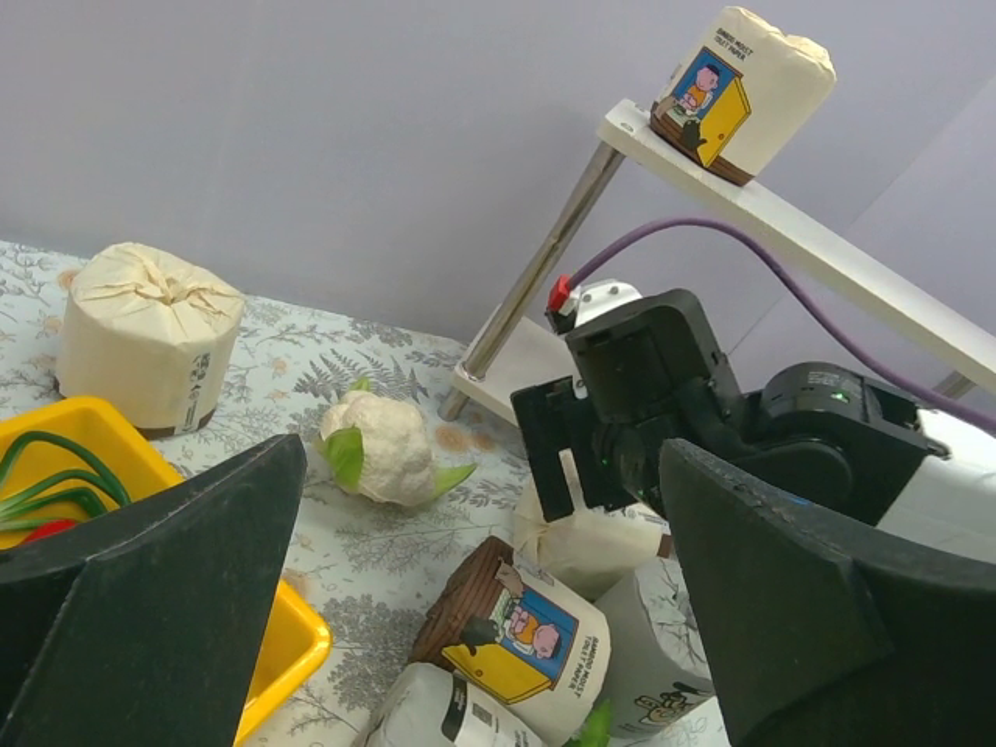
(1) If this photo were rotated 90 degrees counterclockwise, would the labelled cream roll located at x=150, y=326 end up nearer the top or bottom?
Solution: bottom
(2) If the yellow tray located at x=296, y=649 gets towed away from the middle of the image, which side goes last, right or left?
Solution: right
